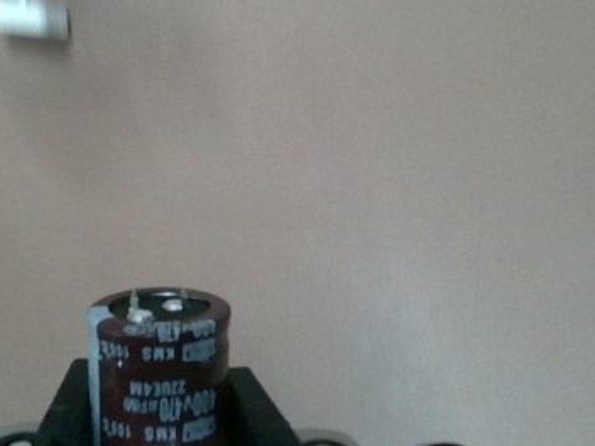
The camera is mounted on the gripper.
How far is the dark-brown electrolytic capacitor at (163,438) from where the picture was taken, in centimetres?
12.9 centimetres

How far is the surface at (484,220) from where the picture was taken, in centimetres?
27.8 centimetres

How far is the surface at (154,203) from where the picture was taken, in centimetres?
26.1 centimetres

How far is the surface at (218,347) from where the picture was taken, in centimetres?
13.5 centimetres

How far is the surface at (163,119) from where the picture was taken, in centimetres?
25.4 centimetres

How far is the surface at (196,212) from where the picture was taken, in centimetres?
26.4 centimetres

